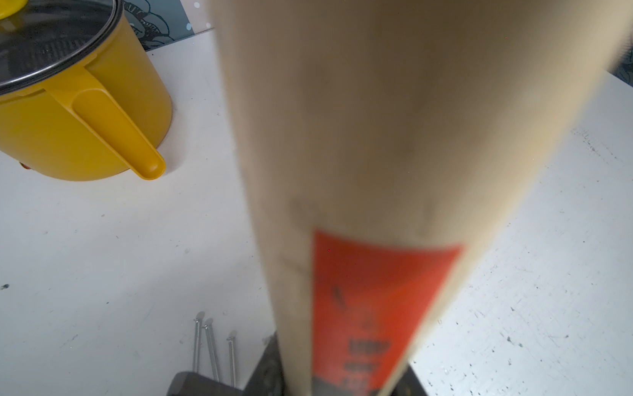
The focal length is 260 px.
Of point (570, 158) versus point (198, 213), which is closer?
point (198, 213)

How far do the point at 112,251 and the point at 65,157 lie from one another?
0.093 m

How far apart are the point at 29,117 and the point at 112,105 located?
0.204 ft

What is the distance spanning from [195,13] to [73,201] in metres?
0.333

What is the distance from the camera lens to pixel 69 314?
241mm

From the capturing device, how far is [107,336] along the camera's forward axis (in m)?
0.232

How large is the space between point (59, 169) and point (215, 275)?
0.186m

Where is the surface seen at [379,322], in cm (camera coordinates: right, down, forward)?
(1.1, 2.1, 4.6)

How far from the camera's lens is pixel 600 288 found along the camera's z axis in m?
0.237

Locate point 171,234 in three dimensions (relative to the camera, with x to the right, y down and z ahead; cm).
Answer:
(-14.7, 3.4, 27.1)

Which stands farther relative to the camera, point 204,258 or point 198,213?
point 198,213

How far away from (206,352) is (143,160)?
0.566ft

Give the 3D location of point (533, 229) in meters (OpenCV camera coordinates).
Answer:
(0.236, 0.032, 0.265)

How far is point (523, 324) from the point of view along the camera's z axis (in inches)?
8.90

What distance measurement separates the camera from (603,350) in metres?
0.215

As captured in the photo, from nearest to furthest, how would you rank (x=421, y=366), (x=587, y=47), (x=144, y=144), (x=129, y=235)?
1. (x=587, y=47)
2. (x=421, y=366)
3. (x=144, y=144)
4. (x=129, y=235)

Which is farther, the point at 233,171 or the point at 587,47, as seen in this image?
the point at 233,171

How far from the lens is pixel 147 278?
25.2 cm

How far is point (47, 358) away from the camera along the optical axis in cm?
22.6

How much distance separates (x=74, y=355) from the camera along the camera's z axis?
22.7 centimetres

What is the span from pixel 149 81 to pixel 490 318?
0.404 meters

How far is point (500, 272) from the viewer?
247 millimetres

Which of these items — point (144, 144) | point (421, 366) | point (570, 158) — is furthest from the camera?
point (570, 158)
